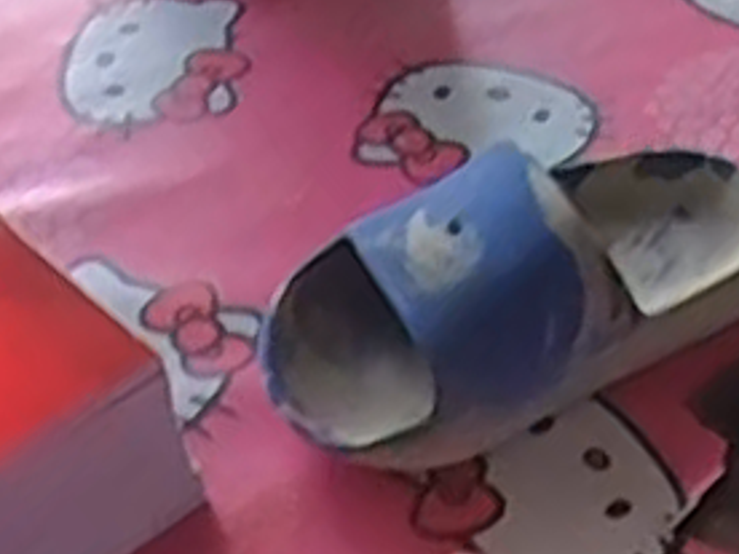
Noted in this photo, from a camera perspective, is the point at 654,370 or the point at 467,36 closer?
the point at 654,370

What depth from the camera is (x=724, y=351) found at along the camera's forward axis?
47.8 centimetres

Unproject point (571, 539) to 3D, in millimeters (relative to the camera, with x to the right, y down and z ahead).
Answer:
(57, 74, 432)

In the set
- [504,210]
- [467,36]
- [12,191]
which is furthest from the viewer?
[467,36]

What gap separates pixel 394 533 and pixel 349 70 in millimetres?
218

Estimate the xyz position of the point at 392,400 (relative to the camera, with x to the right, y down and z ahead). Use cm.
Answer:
(0.7, 3.7, 45.3)

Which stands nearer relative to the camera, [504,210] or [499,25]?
[504,210]

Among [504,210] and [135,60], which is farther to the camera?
[135,60]

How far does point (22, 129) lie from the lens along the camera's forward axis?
1.850ft

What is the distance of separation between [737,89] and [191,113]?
20.7 cm

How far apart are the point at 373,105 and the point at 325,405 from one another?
158 millimetres

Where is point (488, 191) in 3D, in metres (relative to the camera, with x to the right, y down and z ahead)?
(0.036, -0.026, 0.454)

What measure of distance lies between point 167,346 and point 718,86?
0.772ft

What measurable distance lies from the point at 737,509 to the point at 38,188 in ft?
0.867

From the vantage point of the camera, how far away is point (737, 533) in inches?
17.05

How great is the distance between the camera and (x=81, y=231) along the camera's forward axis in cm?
52.7

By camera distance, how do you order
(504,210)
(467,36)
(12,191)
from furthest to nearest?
1. (467,36)
2. (12,191)
3. (504,210)

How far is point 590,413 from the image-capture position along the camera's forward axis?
18.23 inches

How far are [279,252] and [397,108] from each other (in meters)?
0.085

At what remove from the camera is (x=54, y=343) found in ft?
1.335

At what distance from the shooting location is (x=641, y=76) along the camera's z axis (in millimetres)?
582

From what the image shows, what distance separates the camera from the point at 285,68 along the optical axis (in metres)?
0.587

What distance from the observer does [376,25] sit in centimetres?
60.6
